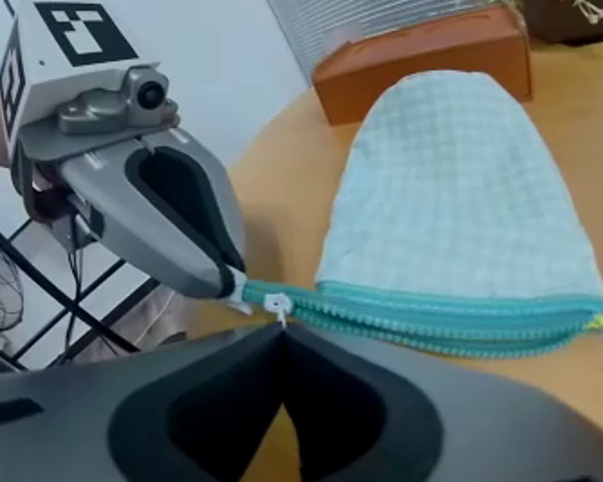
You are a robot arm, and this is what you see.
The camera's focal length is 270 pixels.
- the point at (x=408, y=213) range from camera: 16 cm.
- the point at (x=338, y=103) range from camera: 32 cm.
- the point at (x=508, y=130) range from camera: 14 cm.
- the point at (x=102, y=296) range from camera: 144 cm.
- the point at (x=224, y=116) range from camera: 144 cm.
